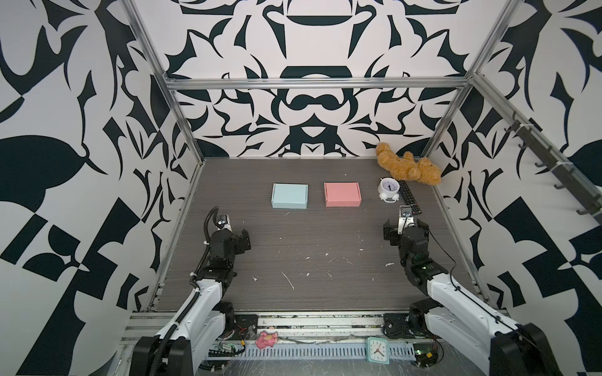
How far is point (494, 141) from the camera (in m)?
0.841
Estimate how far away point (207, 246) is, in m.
0.658
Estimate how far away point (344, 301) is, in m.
0.808
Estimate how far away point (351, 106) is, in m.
1.068
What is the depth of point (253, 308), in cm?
79.4
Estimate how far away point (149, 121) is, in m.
0.892
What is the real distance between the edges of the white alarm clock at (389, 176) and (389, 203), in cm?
12.6
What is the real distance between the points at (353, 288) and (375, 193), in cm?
44.6
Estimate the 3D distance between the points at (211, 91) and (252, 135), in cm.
26.5
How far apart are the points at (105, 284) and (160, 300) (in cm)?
19.5
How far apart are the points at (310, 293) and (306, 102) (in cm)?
77.0
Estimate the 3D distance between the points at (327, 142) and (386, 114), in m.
0.305
